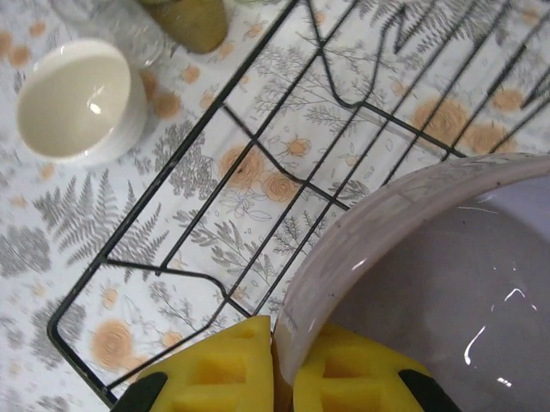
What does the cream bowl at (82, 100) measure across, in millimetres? 115
